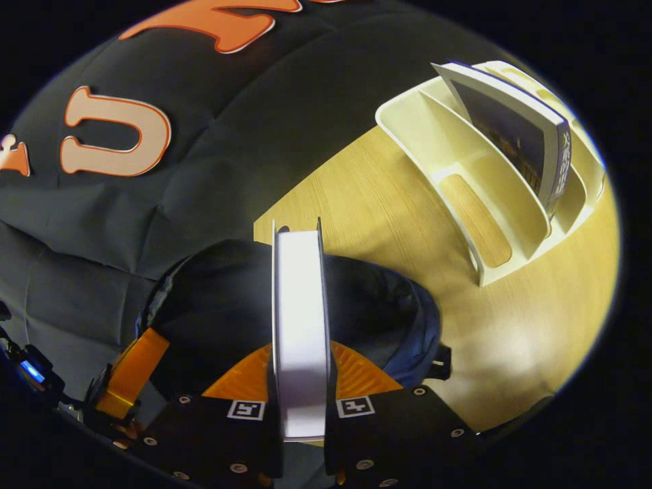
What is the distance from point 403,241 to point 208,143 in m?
0.449

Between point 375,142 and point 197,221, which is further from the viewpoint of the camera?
point 197,221

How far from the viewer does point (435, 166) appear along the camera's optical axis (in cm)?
31.2

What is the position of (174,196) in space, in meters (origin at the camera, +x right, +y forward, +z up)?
(-0.402, 0.473, 0.153)

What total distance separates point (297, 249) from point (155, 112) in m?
0.422

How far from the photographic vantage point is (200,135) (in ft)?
1.142

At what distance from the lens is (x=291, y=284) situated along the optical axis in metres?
0.134

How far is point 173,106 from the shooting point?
0.252 meters

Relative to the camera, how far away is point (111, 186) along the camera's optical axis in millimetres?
342

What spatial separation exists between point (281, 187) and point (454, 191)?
0.450 metres

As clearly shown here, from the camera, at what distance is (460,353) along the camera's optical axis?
0.226 m

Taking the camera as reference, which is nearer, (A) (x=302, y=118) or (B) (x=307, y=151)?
(A) (x=302, y=118)

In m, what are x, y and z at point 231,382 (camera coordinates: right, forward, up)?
(-0.044, 0.081, -0.079)

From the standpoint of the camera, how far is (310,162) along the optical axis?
0.533m

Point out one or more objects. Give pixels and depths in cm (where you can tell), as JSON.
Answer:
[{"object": "white-edged book", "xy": [298, 326], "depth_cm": 12.1}, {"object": "blue schoolbag", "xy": [392, 319]}, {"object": "wooden counter", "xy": [507, 353]}, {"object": "cream bookshelf", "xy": [467, 190], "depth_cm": 28.8}]

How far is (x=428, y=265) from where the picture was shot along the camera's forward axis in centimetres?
31.1

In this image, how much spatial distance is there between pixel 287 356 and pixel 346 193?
0.420m
